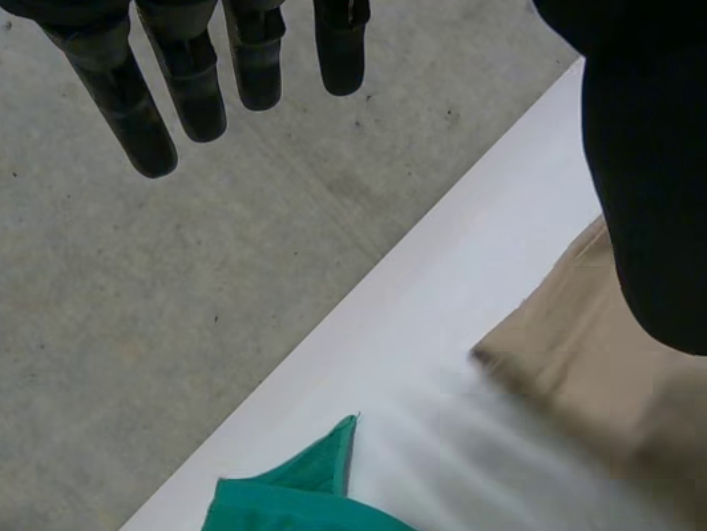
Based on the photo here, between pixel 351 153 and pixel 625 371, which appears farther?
pixel 351 153

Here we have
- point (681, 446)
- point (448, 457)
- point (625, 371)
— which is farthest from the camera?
point (448, 457)

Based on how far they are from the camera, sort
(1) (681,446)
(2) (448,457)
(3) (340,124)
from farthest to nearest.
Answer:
(3) (340,124) → (2) (448,457) → (1) (681,446)

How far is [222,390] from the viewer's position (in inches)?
26.07

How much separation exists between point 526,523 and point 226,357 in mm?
510

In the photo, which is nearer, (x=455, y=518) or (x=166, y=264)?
(x=455, y=518)

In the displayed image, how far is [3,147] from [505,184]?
55.7 centimetres

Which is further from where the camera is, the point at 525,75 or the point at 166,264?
the point at 525,75

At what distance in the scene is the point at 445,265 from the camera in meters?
0.506

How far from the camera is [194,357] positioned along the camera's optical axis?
65.1 cm

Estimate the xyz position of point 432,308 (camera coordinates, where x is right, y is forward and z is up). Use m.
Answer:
(0.068, 0.448, -0.037)

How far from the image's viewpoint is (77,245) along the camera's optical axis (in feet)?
2.001

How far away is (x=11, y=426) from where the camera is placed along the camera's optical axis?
23.48 inches

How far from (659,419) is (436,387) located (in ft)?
0.502

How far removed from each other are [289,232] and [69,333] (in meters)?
0.288

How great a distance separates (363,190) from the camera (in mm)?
705

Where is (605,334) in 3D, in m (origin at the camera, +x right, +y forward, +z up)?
(0.128, 0.263, -0.035)

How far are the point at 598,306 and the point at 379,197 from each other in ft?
1.489

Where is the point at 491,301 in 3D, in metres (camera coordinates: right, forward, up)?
(0.100, 0.379, -0.026)

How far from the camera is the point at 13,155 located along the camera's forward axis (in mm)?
589

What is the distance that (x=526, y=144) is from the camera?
24.77 inches

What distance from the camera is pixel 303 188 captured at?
0.682 metres

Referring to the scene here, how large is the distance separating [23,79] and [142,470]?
1.567ft
